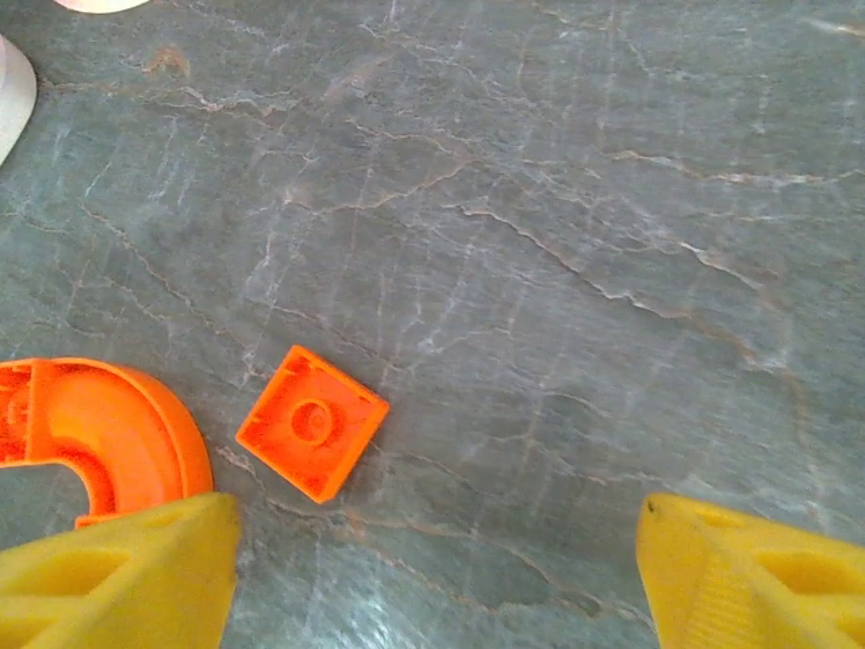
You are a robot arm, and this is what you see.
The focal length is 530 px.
Suppose something hits the curved arch located at (x=129, y=431) on the side next to the square single-stud orange brick located at (x=312, y=423). Does the curved arch located at (x=129, y=431) move right or left in the image? left
Supposing the image were spun a quarter turn four times, would the curved arch located at (x=129, y=431) lie to the left or right of the square single-stud orange brick located at (x=312, y=423)? left
